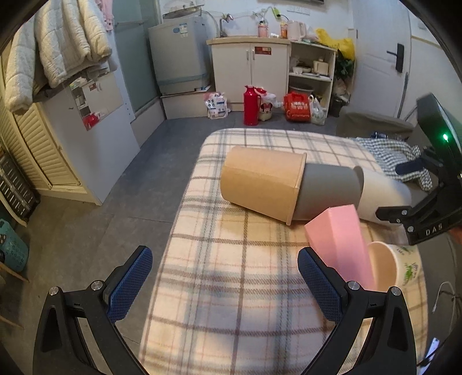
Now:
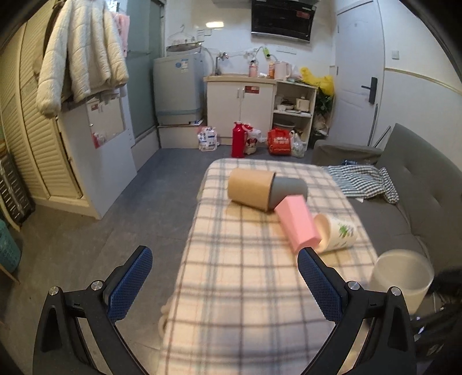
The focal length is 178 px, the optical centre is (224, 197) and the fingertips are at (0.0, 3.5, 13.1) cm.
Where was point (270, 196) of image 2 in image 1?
[299, 201]
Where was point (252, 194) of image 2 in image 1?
[266, 199]
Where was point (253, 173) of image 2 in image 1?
[267, 156]
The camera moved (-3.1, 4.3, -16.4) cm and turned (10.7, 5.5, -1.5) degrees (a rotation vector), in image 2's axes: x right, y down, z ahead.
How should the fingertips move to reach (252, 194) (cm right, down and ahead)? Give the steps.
In image 1: (266, 199)
Lens distortion: small
Corrected for the turn = (266, 199) rotated by (-10.7, -5.5, 1.5) degrees = (248, 233)
Shift in y = 233 - 194 = 39 px
Pixels from centre = 233 - 197 = 36 px
Depth = (focal length · move down - pixels from centre · move ahead) / shift = (178 · 4.3 - 36 · (-16.4)) / 39 = (765.4 - (-590.4)) / 39 = 1355.8 / 39 = 34.8 cm
Right of the camera = (x - centre x) · depth / focal length = (252 - 224) · 34.8 / 178 = 5.5 cm
Down from the camera = (y - centre y) · depth / focal length = (194 - 197) · 34.8 / 178 = -0.6 cm
Offset = (right, down, depth) - fingertips = (5.5, -0.6, 34.8) - (0.0, 3.5, 13.1) = (5.5, -4.1, 21.7) cm
Would closing now pinch that exact spot? no
